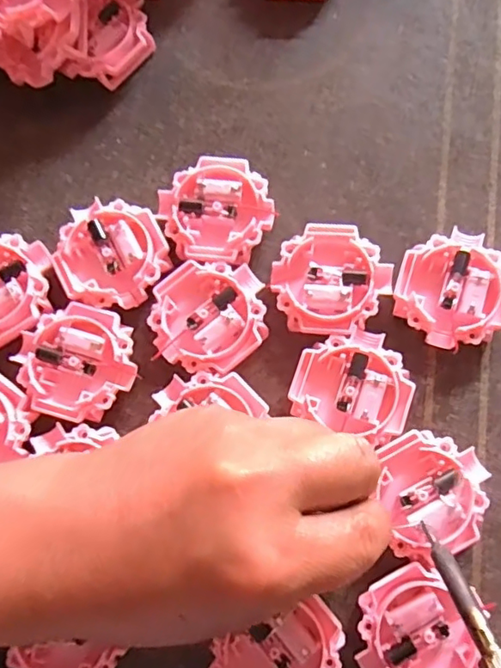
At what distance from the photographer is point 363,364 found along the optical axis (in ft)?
0.81

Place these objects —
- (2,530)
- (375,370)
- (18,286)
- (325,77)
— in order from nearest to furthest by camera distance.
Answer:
1. (2,530)
2. (375,370)
3. (18,286)
4. (325,77)

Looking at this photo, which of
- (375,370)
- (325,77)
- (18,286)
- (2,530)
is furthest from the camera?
(325,77)

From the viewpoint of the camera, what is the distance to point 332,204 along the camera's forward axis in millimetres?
283

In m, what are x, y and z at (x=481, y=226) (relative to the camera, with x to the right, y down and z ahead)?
(0.115, -0.053, 0.271)

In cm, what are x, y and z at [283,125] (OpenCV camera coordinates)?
(1.8, -10.9, 29.7)

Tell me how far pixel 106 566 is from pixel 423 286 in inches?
6.99

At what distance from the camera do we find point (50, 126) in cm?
31.1

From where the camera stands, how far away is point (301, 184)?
0.29 metres

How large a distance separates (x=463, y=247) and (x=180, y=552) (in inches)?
7.28

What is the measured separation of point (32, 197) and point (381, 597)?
0.847 feet

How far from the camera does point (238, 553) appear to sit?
155 mm

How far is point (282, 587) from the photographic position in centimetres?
15.5

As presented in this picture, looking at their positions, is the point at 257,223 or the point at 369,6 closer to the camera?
the point at 257,223

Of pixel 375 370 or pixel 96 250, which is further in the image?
pixel 96 250

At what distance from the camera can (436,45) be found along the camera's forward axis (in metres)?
0.30

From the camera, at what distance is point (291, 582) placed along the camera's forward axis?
0.16 meters

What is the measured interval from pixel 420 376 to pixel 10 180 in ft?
0.76

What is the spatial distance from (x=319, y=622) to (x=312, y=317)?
0.430 feet

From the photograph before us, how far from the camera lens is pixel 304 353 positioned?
25.2 cm

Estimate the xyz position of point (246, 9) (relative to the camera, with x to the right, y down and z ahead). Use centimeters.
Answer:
(-0.1, -17.7, 31.7)

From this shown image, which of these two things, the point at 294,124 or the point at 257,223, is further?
the point at 294,124

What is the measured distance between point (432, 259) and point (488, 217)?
4.3 cm
